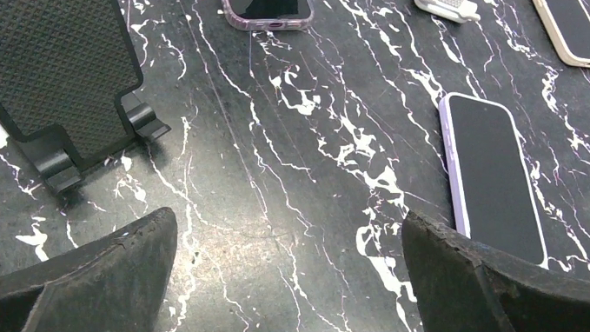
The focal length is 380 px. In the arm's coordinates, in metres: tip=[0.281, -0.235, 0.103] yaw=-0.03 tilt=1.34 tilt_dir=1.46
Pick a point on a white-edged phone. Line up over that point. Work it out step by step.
White-edged phone: pixel (497, 216)
Spot straight below the gripper: (241, 264)
Gap right in the picture ≈ 0.196 m
Gap up in the picture ≈ 0.048 m
Picture right, in the arm's axes = (cos(yaw), sin(yaw)) = (cos(-0.03), sin(-0.03)) = (1.000, -0.030)
Picture up, in the arm's axes = (-sin(yaw), cos(yaw)) = (0.030, 1.000)
Move = gap right × picture right + gap up × picture up = 0.196 × (1.000, -0.030) + 0.048 × (0.030, 1.000) = (0.197, 0.042) m
New position = tip + move = (0.281, -0.235) + (0.197, 0.042) = (0.478, -0.193) m
Length of the move = √(0.197² + 0.042²) = 0.201 m
Lined up before moving (within 0.02 m)? 0.201 ≥ 0.02, so no
